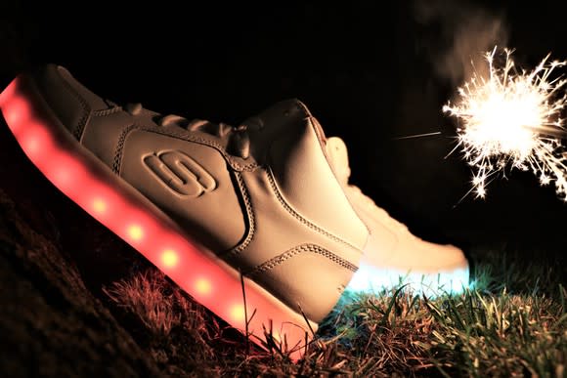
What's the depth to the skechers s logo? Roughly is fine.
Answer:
43 centimetres
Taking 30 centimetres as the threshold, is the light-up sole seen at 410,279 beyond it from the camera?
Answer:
yes
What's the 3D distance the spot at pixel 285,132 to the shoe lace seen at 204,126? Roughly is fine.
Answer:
6 centimetres
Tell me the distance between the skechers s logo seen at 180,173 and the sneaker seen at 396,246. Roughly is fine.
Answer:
20 centimetres
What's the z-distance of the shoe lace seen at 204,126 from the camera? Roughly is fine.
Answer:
46 centimetres
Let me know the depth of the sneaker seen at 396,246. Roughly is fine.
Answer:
52 centimetres
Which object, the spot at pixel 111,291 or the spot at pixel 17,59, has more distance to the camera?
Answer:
the spot at pixel 17,59
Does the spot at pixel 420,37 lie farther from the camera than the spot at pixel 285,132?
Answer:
yes
